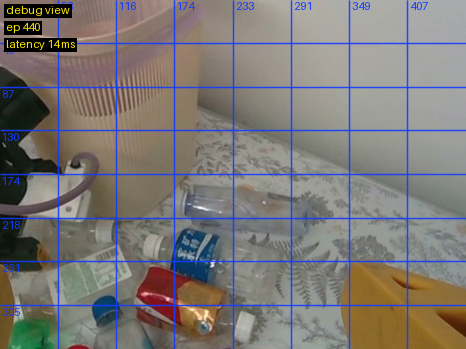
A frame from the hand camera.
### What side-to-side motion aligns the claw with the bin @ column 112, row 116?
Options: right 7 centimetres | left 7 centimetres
left 7 centimetres

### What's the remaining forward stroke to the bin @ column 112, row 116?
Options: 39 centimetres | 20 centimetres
39 centimetres

